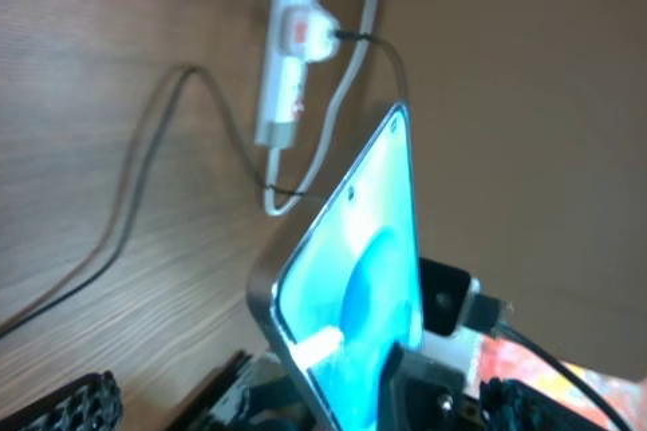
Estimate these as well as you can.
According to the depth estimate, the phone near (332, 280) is 10.6 centimetres from the camera.
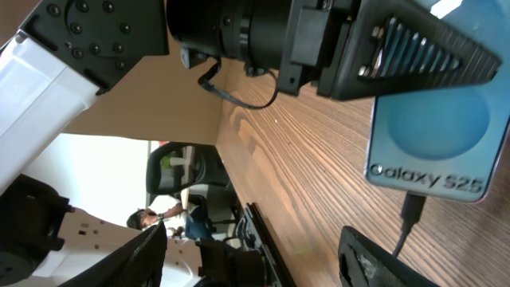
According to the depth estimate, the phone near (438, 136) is 15.3 centimetres from the camera.
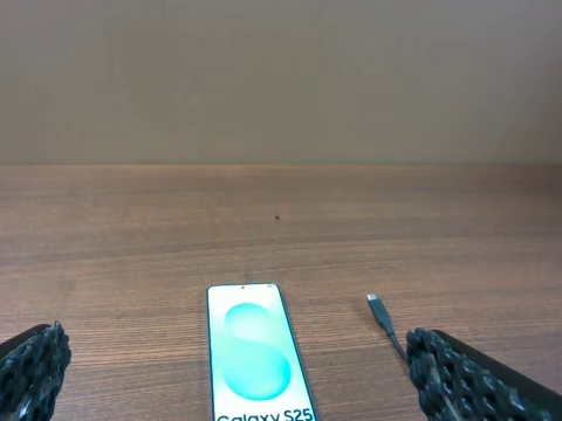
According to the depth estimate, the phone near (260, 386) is 26.7 centimetres from the camera.
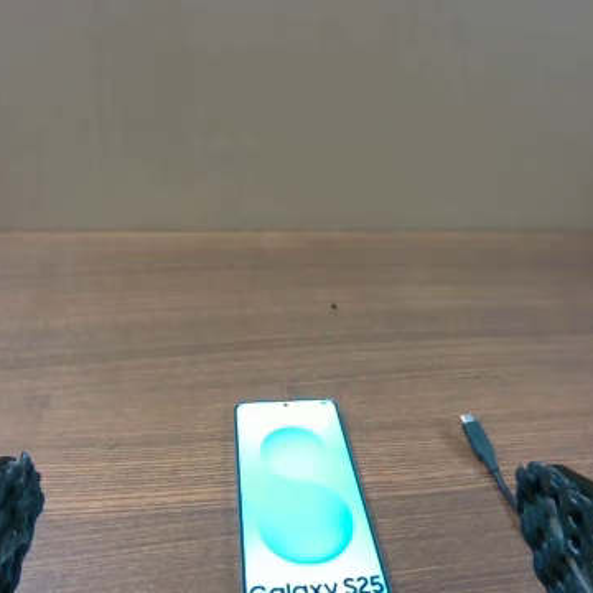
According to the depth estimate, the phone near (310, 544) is 26.7 centimetres from the camera.
